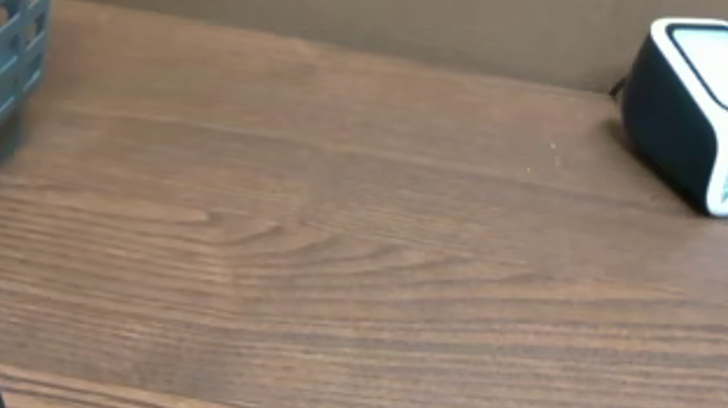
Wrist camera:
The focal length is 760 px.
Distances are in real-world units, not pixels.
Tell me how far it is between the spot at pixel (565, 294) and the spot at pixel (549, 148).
Roughly 15.9 centimetres.
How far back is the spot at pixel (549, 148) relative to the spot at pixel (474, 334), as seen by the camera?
Roughly 16.6 centimetres.
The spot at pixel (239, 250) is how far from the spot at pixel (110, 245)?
Roughly 6.2 centimetres.
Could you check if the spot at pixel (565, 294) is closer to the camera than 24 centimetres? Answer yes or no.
No.
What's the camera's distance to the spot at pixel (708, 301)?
Roughly 41.4 centimetres.
